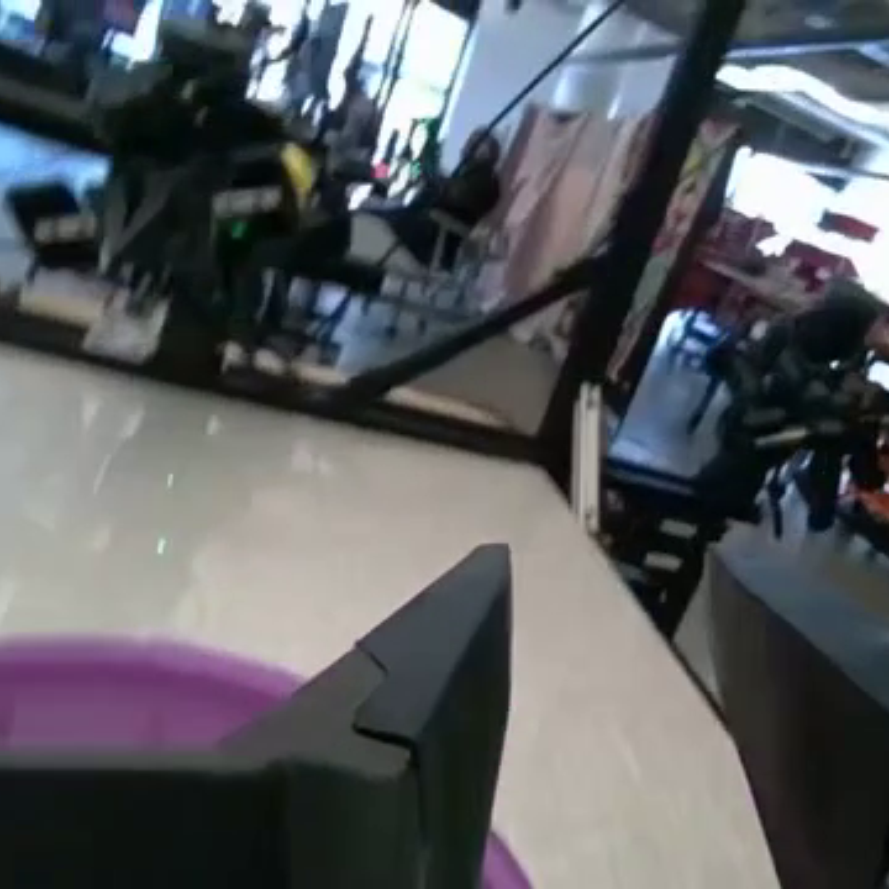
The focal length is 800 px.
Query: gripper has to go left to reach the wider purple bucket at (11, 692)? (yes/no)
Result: yes
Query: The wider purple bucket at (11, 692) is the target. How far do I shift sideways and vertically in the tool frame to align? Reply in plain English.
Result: The sideways and vertical offset from the gripper's axis to the wider purple bucket at (11, 692) is 4.4 in left and 1.6 in down.
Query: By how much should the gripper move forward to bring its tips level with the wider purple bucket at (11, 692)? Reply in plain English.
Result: To be level with the wider purple bucket at (11, 692), the gripper must still advance 1.2 in.
